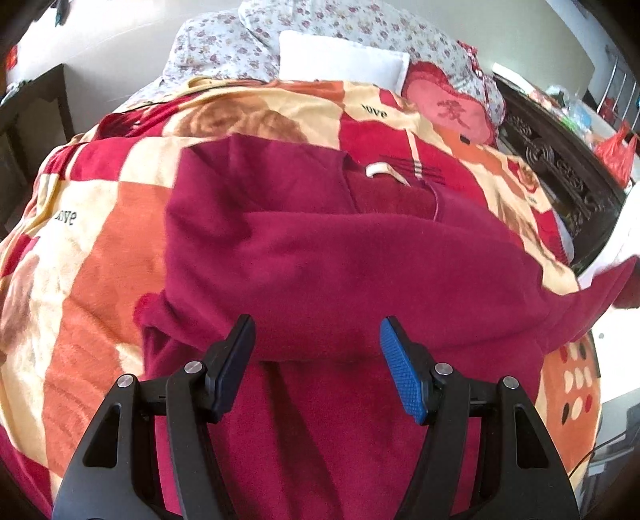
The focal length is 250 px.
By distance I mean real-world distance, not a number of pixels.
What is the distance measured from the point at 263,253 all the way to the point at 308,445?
0.137m

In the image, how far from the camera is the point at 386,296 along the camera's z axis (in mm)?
173

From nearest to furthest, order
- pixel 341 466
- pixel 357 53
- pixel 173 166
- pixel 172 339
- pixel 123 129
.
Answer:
pixel 341 466, pixel 172 339, pixel 173 166, pixel 123 129, pixel 357 53

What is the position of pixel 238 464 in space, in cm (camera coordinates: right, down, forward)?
(-4.9, 12.7, 10.9)

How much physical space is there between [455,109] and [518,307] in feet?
2.481

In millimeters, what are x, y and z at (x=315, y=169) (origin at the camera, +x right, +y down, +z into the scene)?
(-1, -84, 214)

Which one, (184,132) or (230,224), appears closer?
(230,224)

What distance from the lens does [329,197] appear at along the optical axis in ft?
0.685

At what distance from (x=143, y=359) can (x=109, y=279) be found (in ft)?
0.267

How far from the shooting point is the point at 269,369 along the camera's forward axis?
150 millimetres

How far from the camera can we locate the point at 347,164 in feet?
0.771

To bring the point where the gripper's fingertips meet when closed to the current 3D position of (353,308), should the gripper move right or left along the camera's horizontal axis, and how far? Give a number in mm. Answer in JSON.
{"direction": "right", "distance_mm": 26}

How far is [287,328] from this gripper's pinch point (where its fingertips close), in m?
0.034

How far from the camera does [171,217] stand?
6.49 inches

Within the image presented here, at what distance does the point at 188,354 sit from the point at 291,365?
7.1cm

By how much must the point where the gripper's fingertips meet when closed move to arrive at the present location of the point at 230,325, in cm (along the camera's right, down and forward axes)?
(-5.5, 0.6, 1.7)

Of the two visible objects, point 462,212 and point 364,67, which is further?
point 364,67

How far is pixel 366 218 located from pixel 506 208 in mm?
373

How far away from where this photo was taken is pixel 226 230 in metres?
0.172

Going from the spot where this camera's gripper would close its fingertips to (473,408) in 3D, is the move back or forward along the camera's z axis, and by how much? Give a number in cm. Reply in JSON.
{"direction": "back", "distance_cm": 7.1}

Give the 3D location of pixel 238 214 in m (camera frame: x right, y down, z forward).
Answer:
(-0.059, -0.036, 0.180)

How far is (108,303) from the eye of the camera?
0.150 meters

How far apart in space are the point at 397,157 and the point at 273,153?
231 mm

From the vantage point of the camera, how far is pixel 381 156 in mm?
348

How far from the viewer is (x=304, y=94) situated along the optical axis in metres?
0.338

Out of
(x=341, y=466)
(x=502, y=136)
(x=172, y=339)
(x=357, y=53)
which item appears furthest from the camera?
(x=502, y=136)

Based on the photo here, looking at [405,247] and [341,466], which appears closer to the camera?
[341,466]
